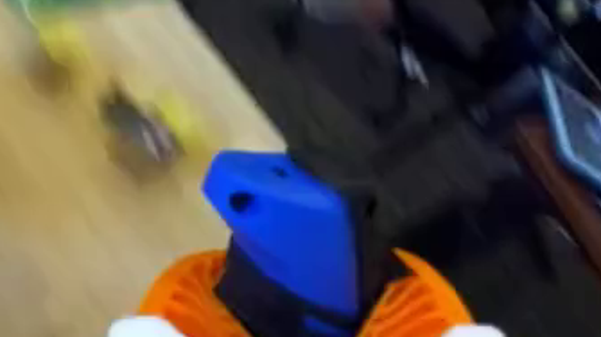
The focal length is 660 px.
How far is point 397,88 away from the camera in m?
2.53

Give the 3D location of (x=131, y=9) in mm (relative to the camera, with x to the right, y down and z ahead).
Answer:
(-134, -126, 534)

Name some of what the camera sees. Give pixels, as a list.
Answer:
- screwdriver [284, 235]

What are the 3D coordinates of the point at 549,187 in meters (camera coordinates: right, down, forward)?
(0.483, 0.037, 1.269)

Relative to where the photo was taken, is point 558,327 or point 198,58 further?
point 558,327

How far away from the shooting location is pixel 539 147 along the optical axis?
1294 millimetres

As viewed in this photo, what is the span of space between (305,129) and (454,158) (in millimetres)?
898

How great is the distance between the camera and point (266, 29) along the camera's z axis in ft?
7.12

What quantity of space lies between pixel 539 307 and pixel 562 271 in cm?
36.8

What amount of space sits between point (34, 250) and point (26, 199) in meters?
0.03

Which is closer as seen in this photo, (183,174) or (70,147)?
(70,147)

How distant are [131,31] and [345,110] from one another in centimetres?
173.0

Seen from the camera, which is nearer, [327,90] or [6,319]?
[6,319]

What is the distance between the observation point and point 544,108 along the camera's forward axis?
53.81 inches

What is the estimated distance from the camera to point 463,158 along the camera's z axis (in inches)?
107.47

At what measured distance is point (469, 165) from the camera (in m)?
2.74

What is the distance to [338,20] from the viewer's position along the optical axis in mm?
2484

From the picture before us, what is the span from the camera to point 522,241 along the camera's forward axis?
9.100ft
